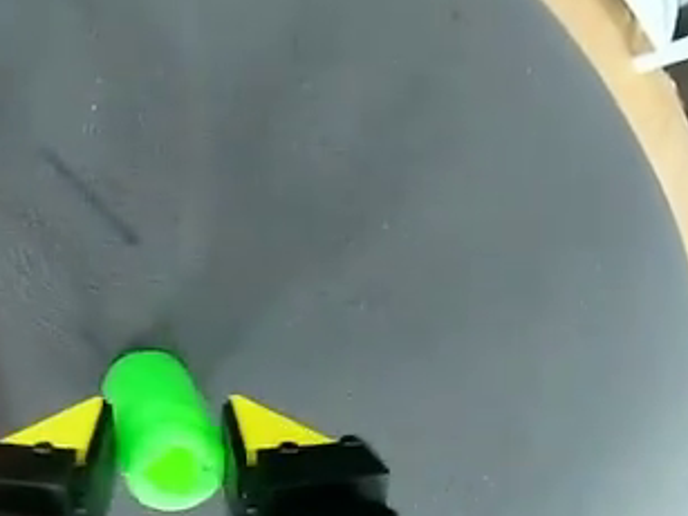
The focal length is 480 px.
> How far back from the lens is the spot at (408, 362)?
159 millimetres
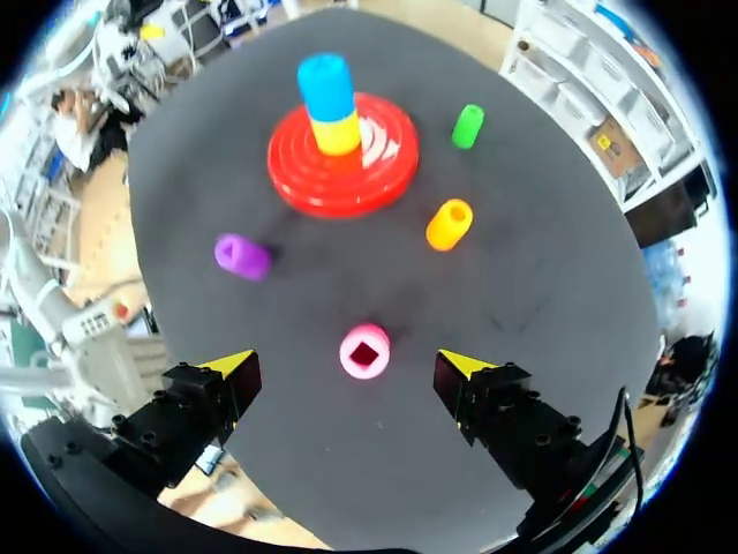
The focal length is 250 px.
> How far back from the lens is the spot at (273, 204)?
252 millimetres
